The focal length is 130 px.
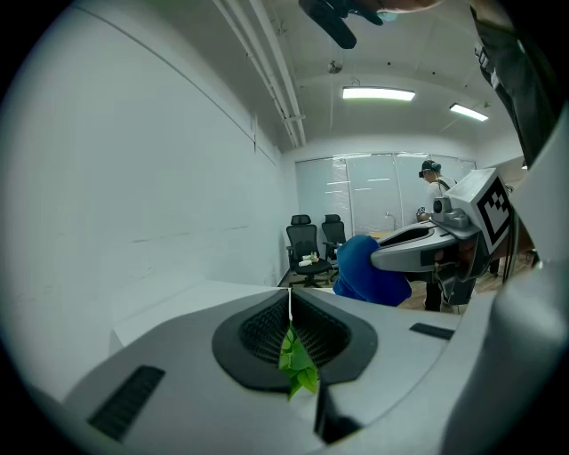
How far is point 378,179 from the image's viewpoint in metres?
2.23

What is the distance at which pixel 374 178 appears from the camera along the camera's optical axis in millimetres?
2244

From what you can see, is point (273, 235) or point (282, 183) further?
point (282, 183)

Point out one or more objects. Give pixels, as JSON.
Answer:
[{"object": "green leaf", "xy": [296, 364]}, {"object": "cloth", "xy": [364, 272]}]

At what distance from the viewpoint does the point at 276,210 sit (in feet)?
7.12

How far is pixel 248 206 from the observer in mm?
1353

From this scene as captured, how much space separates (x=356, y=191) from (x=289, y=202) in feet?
4.34

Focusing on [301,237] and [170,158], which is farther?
[301,237]

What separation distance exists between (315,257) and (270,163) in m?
1.65

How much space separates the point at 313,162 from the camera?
8.096ft

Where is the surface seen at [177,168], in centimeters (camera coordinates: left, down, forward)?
(60.6, -32.8, 60.1)

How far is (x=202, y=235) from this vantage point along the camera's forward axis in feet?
2.52

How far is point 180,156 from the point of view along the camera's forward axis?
2.003 ft

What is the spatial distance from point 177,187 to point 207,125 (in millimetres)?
590

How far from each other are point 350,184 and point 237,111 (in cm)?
218.6

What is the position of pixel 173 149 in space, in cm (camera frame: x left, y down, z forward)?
(62.7, -43.3, 56.5)

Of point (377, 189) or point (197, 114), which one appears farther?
point (377, 189)

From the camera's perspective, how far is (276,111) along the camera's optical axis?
5.174ft
